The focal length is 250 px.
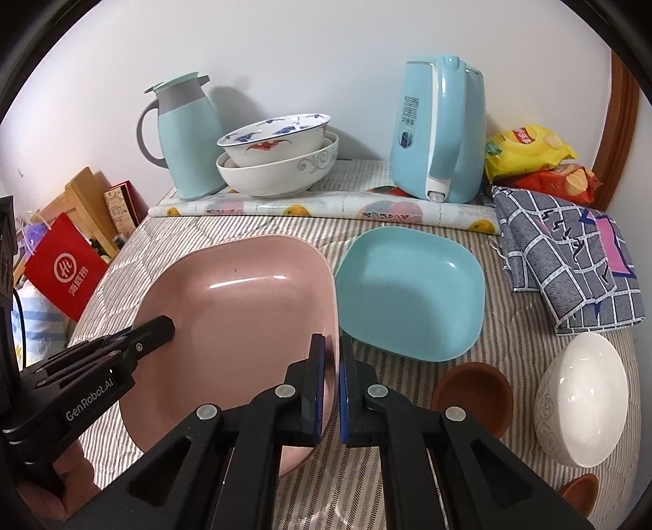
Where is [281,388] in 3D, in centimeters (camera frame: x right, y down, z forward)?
(-1.6, 3.7, 7.7)

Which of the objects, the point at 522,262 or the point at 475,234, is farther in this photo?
the point at 475,234

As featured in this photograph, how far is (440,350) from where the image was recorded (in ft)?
0.647

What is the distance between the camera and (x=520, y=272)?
0.221m

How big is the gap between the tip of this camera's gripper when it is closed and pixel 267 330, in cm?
4.5

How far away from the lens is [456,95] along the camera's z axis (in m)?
0.175

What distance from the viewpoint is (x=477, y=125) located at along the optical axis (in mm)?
238

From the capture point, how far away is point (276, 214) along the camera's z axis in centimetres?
33.6

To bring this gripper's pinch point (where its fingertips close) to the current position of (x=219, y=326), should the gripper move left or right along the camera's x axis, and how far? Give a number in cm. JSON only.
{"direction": "left", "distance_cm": 7.6}

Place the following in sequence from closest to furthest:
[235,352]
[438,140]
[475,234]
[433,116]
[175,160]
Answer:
[235,352] → [438,140] → [433,116] → [475,234] → [175,160]

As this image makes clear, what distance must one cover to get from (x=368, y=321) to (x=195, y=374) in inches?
6.13

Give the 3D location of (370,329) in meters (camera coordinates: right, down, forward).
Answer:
(0.036, 0.047, 0.225)

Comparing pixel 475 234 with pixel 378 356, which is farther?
pixel 475 234

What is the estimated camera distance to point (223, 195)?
0.392 metres

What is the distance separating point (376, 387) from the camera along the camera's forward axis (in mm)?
78

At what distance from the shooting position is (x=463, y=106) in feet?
0.586

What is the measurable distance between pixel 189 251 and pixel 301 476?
0.323m

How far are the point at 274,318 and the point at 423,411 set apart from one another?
108 mm

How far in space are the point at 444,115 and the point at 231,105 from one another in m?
0.411

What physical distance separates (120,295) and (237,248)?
0.987ft

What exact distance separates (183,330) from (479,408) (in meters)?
0.238

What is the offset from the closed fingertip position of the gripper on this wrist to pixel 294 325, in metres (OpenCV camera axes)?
(-0.023, -0.008, 0.019)

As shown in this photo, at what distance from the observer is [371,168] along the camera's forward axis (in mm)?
411

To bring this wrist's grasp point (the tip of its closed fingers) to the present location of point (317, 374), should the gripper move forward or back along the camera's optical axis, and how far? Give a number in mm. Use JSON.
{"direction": "back", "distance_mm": 43}

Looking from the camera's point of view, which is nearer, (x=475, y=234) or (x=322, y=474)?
(x=322, y=474)

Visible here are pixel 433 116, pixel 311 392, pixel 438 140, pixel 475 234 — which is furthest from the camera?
pixel 475 234

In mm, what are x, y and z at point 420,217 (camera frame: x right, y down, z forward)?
(110, -75, 290)
